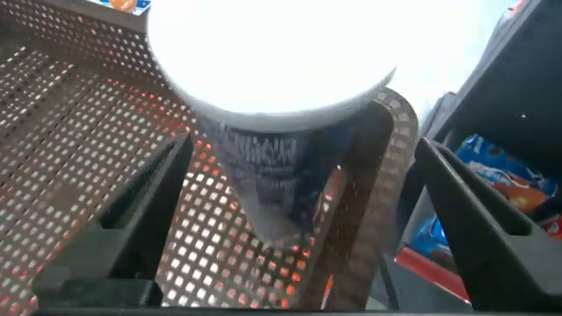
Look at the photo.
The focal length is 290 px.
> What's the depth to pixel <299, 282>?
25.7 cm
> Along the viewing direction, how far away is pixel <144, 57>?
30.1 cm
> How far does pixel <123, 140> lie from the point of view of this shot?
32.2 cm
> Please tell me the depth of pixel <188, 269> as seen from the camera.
26.6 cm
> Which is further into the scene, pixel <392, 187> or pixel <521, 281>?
Pixel <392, 187>
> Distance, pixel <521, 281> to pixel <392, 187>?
13.4 cm
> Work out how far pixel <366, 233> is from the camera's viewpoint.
18.8 cm
